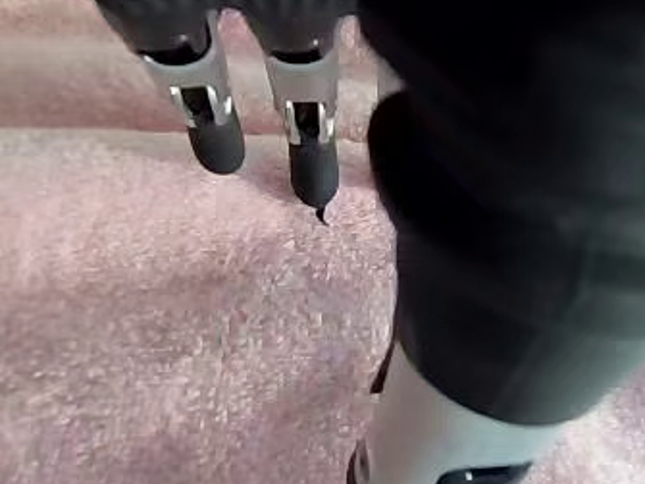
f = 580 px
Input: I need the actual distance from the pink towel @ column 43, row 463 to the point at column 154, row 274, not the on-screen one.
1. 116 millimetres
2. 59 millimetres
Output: 2
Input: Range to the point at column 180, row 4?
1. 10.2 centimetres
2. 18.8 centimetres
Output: 1
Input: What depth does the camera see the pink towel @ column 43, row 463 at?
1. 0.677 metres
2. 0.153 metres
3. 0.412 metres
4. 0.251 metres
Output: 2
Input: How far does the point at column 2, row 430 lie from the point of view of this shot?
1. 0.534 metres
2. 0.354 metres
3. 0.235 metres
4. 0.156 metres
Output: 4
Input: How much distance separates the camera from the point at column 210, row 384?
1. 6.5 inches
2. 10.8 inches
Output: 1
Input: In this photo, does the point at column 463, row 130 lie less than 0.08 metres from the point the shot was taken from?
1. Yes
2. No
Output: 1
